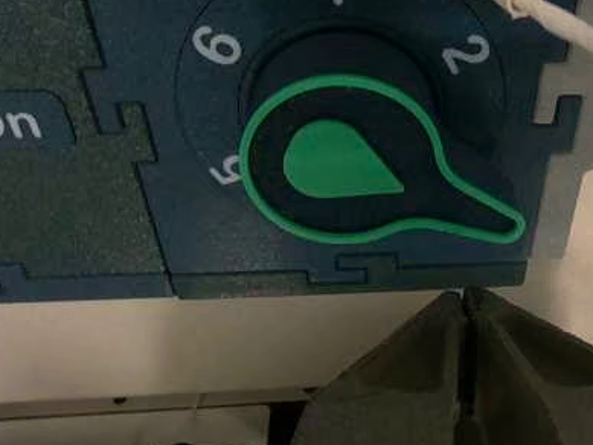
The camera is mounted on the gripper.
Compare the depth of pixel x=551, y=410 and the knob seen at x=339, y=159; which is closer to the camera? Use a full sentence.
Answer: Of pixel x=551, y=410 and the knob seen at x=339, y=159, the camera is closer to pixel x=551, y=410.
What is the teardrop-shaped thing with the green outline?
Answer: A dial pointer or knob
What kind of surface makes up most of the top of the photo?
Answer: It is a dark blue panel with interlocking, puzzle-like edges.
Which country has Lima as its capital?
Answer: Peru
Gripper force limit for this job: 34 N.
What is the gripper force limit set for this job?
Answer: 34 N
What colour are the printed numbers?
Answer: The printed numbers are white or light grey.
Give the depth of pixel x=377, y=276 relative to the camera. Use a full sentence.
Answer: Pixel x=377, y=276 lies at roughly 181 millimeters from the camera.
